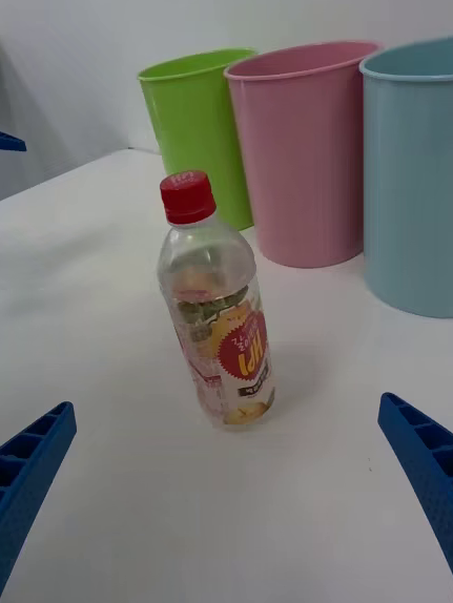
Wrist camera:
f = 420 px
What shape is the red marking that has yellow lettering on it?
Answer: A round, badge-like shape
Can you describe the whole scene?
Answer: A clear plastic bottle with a red cap stands on a white surface. Behind it is a row of three bins in green, pink and light blue. Dark blue gripper fingers reach in from the left and right edges.
Camera-to-light blue bin at x=427, y=169 range, in inches?
Answer: 12.8
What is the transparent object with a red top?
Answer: It is a clear plastic drink bottle.
